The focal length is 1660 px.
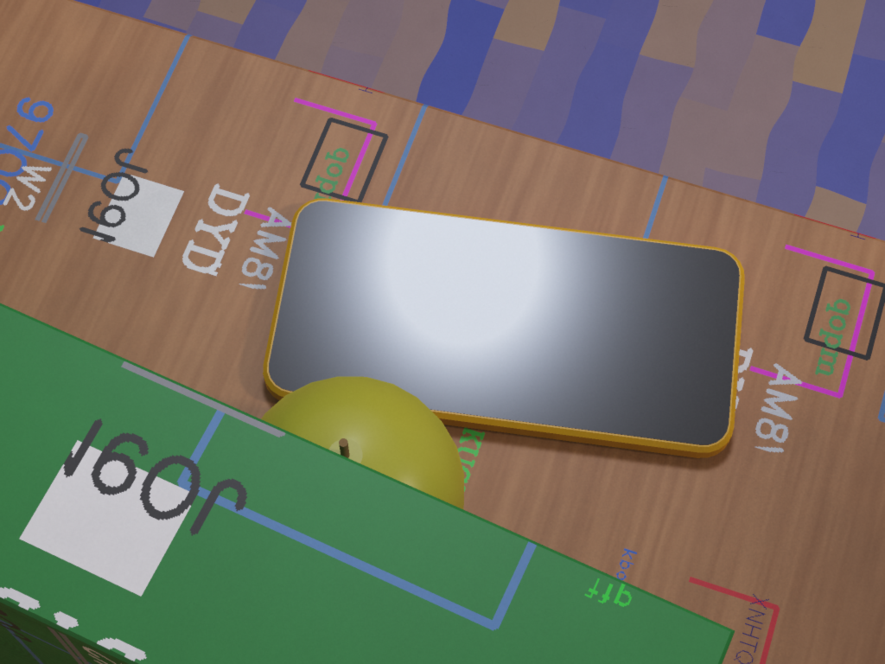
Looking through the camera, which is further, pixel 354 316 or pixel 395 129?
pixel 395 129

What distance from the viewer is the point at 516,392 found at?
1.745ft

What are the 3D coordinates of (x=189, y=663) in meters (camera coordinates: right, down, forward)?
(-0.050, 0.065, 0.325)

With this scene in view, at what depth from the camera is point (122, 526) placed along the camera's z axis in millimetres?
337

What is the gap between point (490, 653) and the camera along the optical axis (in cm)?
32.6

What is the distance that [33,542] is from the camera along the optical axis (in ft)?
1.100

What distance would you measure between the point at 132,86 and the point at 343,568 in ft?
0.989

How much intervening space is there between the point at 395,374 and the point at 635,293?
0.084 meters

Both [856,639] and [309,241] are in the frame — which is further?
[309,241]

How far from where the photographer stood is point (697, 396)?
53.2cm

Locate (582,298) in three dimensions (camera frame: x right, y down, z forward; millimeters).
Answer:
(46, -11, 545)

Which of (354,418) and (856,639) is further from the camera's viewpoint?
(856,639)

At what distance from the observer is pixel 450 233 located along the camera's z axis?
0.555 meters

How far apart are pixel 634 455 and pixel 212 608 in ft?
0.753

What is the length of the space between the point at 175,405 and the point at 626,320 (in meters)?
0.228

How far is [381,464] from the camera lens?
0.465 metres

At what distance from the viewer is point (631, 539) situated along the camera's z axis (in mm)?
521
